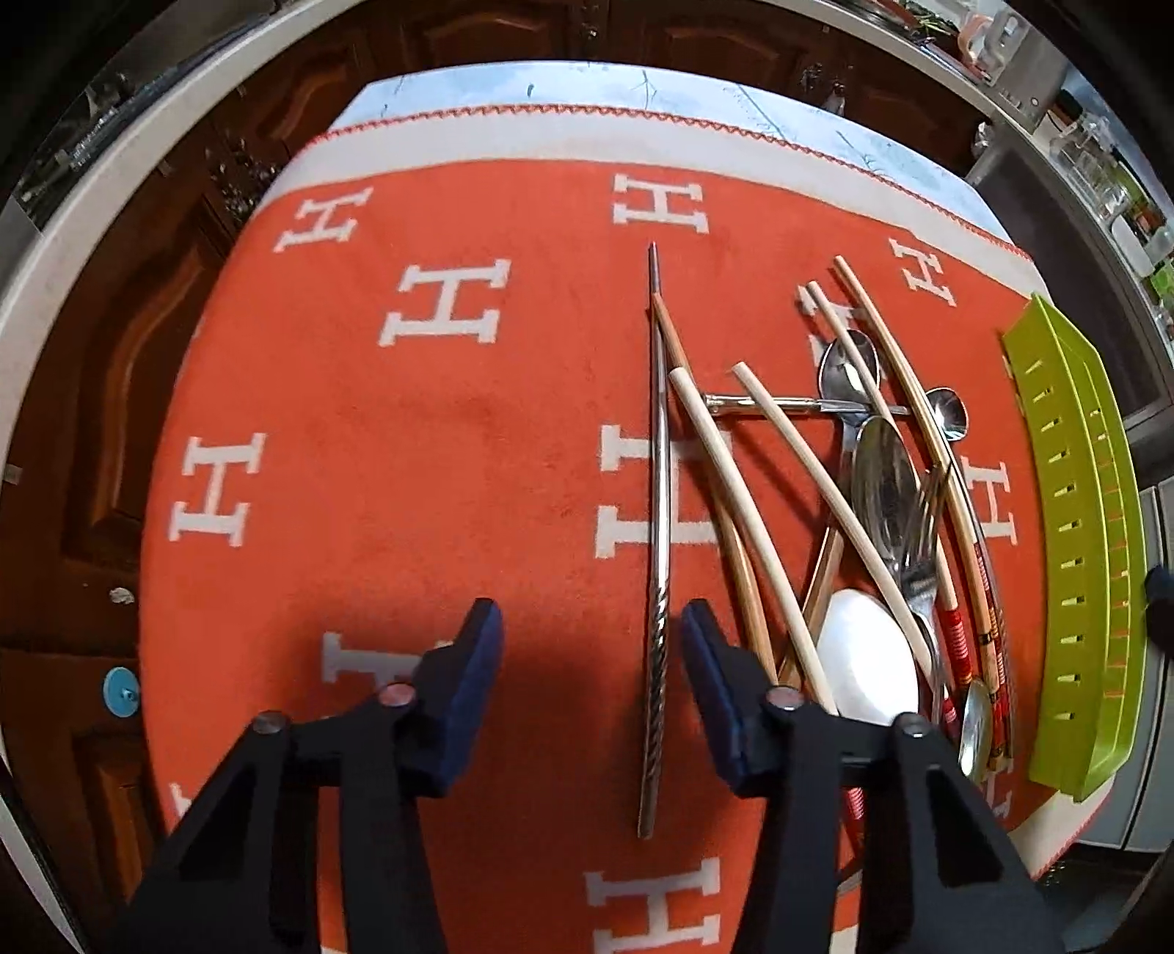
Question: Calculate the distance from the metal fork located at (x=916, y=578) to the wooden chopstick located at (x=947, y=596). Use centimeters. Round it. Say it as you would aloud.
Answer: three centimetres

